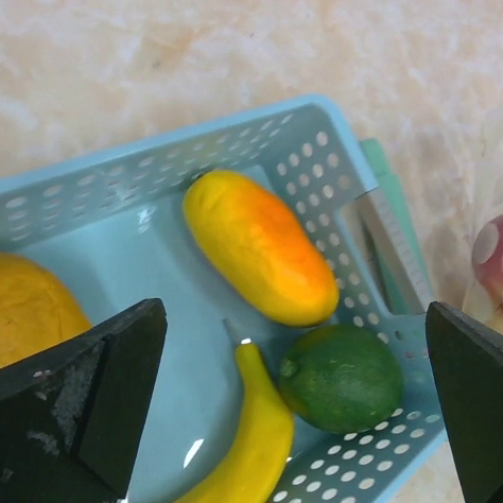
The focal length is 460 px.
> so is the dark green fruit at (x=342, y=374) more than 90 millimetres from the fingertips in a straight line or what?
Yes
> Which horizontal direction does the dark green fruit at (x=342, y=374) take toward the orange-yellow fruit at (x=255, y=243) in this image, right or left?
Left
> Toward the orange-yellow fruit at (x=255, y=243), does the dark green fruit at (x=342, y=374) need to move up or down in the image?
Up
